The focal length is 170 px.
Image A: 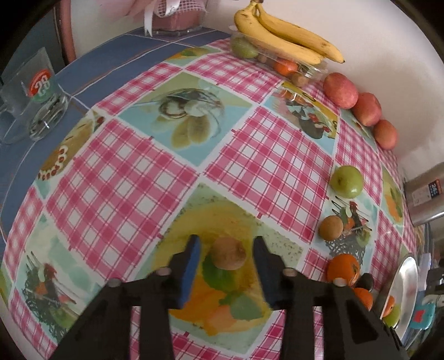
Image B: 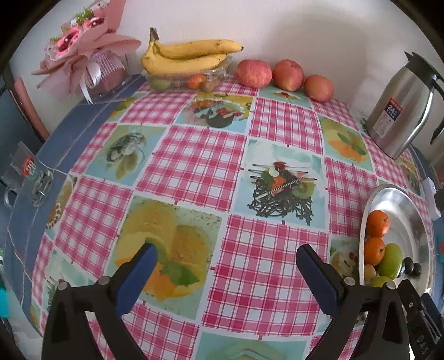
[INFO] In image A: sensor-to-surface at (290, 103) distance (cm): 21
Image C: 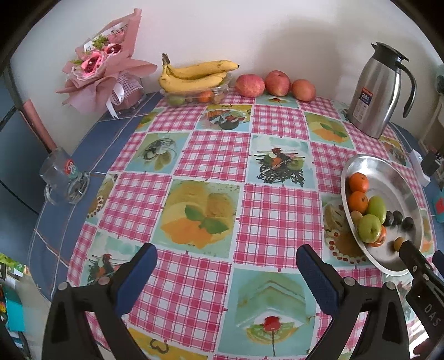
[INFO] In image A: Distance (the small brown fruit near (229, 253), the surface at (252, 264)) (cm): 3
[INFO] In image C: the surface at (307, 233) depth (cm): 22
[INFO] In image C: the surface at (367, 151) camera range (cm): 29
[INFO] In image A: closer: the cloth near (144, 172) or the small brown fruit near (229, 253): small brown fruit
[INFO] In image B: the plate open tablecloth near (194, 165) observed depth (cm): 22
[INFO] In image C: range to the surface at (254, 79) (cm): 37
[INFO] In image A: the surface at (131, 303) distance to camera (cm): 6
